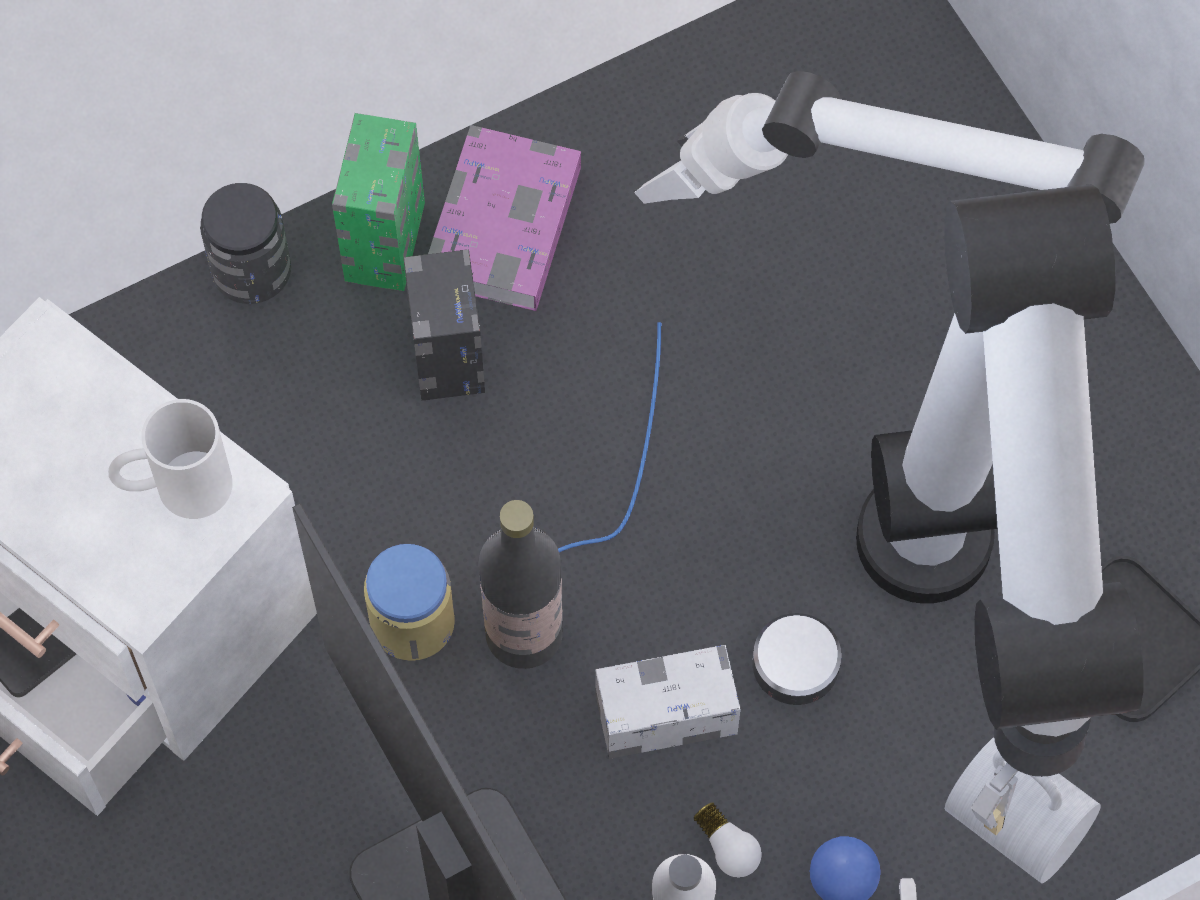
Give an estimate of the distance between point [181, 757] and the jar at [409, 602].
Around 0.27 m, point to point.
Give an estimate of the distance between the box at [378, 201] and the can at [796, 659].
Around 0.60 m, point to point.
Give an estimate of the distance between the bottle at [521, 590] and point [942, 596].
Around 0.45 m, point to point.
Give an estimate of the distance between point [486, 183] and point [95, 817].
Around 0.76 m, point to point.
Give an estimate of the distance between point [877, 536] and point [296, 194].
Around 1.39 m, point to point.
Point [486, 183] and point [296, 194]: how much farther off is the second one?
0.98 m farther.
